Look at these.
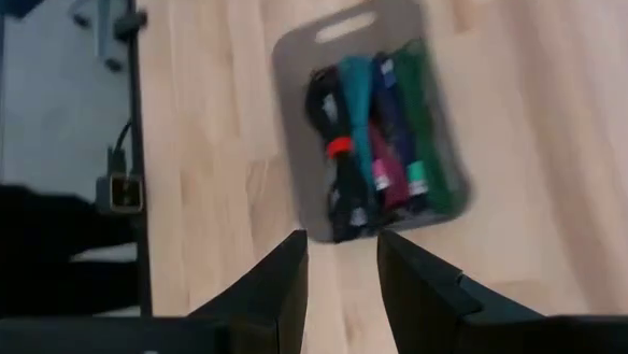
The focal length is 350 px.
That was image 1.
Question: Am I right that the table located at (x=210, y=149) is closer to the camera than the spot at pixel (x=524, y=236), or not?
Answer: No.

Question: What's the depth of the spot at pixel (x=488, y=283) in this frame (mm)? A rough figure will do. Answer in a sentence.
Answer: It's about 314 mm away.

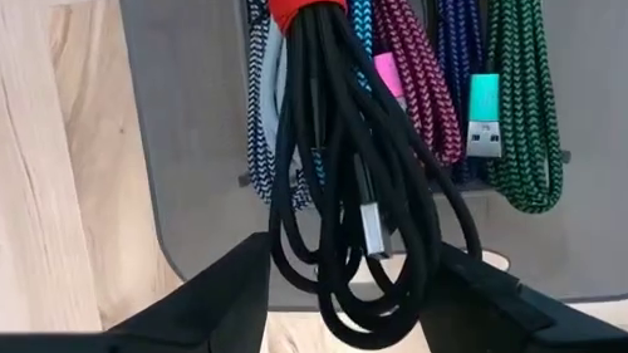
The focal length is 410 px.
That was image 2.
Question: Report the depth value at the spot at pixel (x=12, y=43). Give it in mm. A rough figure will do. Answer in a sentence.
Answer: It's about 194 mm away.

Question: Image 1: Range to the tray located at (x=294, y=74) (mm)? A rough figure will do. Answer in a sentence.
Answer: The depth is 411 mm.

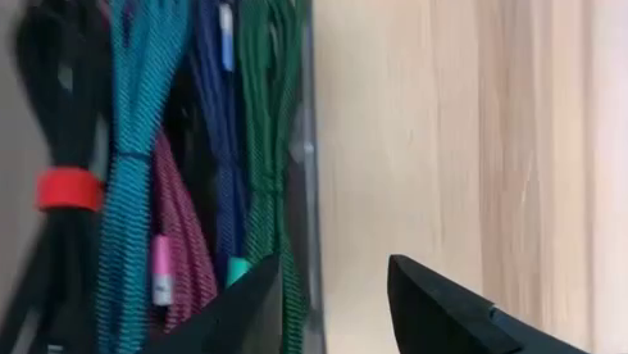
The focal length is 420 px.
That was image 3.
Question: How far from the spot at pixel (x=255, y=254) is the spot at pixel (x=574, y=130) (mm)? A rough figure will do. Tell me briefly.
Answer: Estimated: 161 mm.

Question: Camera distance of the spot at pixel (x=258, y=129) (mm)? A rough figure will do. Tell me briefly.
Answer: About 176 mm from the camera.

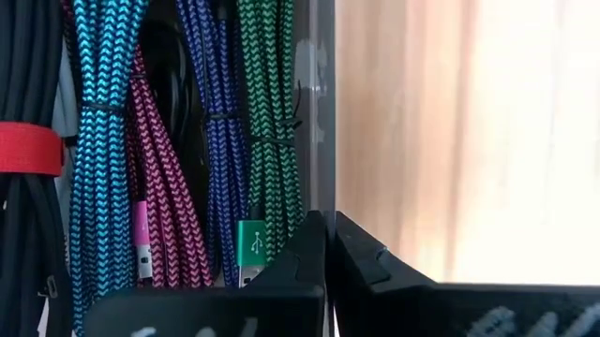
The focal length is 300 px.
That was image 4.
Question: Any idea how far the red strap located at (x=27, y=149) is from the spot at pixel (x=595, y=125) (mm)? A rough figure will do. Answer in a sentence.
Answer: It comes to 215 mm.

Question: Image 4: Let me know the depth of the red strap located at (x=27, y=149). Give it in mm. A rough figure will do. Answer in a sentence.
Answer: Its depth is about 94 mm.

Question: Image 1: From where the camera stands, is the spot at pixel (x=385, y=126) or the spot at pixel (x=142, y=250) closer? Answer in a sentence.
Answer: The spot at pixel (x=385, y=126) is the nearer one.

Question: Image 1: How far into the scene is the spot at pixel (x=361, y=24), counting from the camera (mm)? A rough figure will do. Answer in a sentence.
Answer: It's about 392 mm away.

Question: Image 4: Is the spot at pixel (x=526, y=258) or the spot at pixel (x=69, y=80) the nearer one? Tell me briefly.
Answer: The spot at pixel (x=69, y=80), it seems.

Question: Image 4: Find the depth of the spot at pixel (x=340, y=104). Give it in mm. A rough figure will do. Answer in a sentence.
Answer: It's about 135 mm away.

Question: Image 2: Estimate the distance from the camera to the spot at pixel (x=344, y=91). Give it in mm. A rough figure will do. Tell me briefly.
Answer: 100 mm.

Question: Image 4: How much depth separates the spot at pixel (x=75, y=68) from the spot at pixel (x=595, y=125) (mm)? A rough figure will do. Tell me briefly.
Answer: 22 mm behind.

